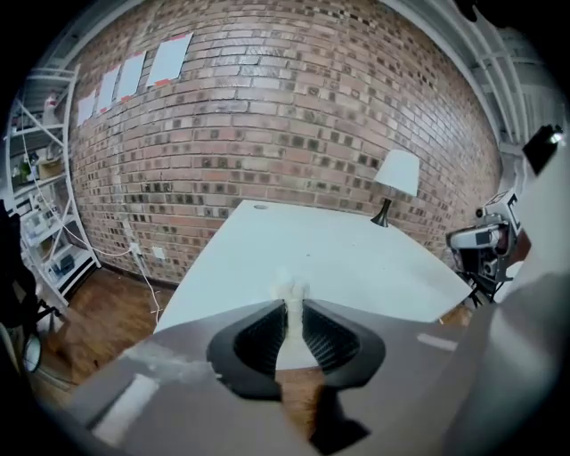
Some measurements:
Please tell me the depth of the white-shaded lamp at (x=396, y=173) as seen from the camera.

~44.8 centimeters

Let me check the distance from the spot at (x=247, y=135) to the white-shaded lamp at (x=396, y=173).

~64.8 centimeters

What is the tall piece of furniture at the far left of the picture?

A white shelving unit

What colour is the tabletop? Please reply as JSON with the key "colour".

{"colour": "white"}

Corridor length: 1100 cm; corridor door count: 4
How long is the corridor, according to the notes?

1100 cm

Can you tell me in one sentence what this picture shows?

A wide-angle view from behind a black gripper shows a white table with a lamp on it, in front of a brick wall with sheets of paper on it and shelves off to the left.

